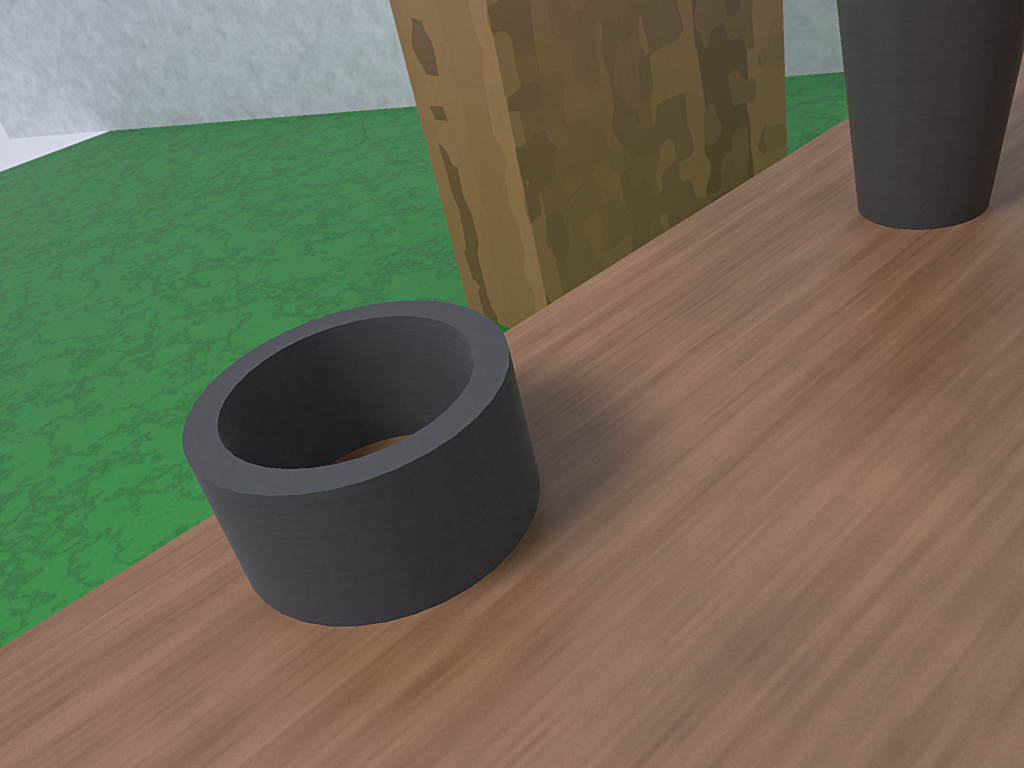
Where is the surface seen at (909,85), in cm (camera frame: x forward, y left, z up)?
(32.6, -14.7, 11.0)

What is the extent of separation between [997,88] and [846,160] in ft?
0.35

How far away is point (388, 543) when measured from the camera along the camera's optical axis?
22.6 cm

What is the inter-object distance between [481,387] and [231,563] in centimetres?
10.2

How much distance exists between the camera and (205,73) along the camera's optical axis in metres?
3.74

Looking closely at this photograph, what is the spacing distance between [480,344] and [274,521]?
77 millimetres

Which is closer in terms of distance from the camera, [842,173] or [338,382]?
[338,382]

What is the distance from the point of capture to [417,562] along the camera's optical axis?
0.762 ft

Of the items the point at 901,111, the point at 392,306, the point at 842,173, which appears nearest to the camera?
the point at 392,306

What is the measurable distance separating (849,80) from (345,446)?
0.24 m

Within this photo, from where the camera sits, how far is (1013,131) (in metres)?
0.42

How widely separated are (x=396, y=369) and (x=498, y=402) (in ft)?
0.23

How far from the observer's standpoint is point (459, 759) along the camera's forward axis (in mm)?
201

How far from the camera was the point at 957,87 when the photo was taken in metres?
0.32

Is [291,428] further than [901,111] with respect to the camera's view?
No

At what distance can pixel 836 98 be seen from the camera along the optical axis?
2.58 metres

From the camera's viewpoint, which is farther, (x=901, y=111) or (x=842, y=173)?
(x=842, y=173)

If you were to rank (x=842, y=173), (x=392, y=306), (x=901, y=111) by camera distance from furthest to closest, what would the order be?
1. (x=842, y=173)
2. (x=901, y=111)
3. (x=392, y=306)

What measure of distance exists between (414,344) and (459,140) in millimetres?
1409

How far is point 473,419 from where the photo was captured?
227 millimetres

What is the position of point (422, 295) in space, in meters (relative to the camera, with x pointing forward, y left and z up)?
(2.045, 0.208, 0.205)

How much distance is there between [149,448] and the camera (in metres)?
1.73

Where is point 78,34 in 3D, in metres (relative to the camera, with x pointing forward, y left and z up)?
(3.893, 1.915, 1.544)
